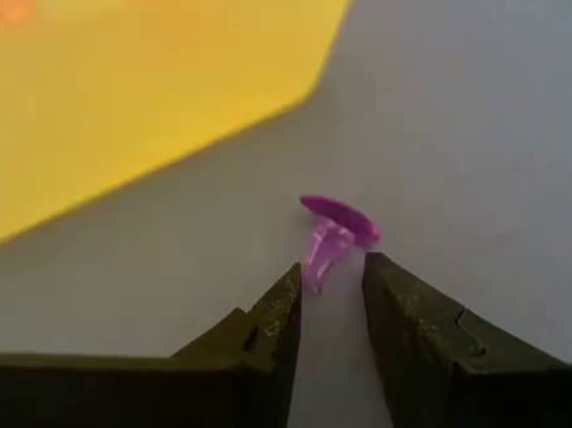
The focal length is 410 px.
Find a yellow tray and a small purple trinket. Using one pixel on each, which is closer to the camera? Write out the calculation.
Yellow tray: at (61, 77), depth: about 8.7 cm
Small purple trinket: at (345, 229), depth: about 10.7 cm
Compare the depths: 8.7 < 10.7
Closer: yellow tray
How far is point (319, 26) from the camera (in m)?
0.111
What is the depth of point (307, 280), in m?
0.101
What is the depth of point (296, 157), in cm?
11.9
